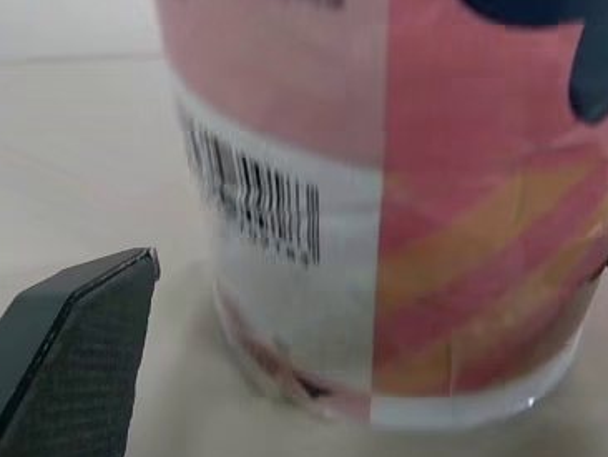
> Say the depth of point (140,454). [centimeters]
9.5cm
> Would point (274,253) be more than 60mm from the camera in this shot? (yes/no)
yes
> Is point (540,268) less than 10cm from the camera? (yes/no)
yes
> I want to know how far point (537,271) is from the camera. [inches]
2.9in
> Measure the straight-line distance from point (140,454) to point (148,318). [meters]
0.020m
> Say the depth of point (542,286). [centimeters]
7.6cm
